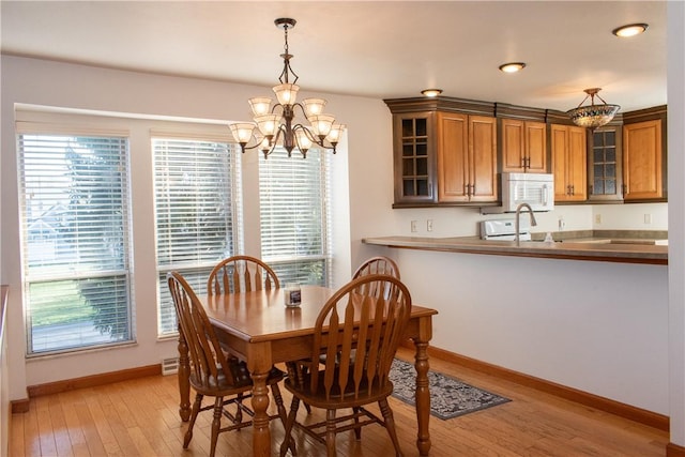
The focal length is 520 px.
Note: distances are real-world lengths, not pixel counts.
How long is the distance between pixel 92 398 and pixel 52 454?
823 millimetres

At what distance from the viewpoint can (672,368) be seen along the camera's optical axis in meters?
2.43

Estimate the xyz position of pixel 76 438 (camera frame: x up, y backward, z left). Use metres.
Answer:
(-1.17, -2.90, 1.49)

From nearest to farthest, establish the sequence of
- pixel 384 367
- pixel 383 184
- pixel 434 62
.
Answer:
pixel 384 367, pixel 434 62, pixel 383 184

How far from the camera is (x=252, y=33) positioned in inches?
118

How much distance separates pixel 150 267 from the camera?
3967 mm

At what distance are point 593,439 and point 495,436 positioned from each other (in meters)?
0.50

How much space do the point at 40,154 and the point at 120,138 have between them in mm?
542

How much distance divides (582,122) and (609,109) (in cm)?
22

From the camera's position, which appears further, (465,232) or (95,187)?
(465,232)

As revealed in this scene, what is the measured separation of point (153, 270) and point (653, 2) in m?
3.63

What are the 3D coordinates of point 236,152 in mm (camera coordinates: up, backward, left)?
(637, -4348, 893)

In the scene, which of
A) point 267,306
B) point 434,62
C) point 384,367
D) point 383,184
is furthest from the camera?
point 383,184

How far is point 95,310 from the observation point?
3848mm

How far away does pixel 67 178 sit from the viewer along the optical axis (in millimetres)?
3699

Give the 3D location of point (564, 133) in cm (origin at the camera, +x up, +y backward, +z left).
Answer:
(105, -571, -245)

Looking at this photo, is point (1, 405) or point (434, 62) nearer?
point (1, 405)

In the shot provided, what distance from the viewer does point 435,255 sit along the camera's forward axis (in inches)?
168

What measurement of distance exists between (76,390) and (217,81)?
8.21 ft

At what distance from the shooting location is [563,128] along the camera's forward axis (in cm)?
570

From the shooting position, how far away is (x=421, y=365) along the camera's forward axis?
253 cm

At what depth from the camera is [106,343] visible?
12.7ft

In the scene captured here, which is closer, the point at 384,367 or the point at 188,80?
the point at 384,367
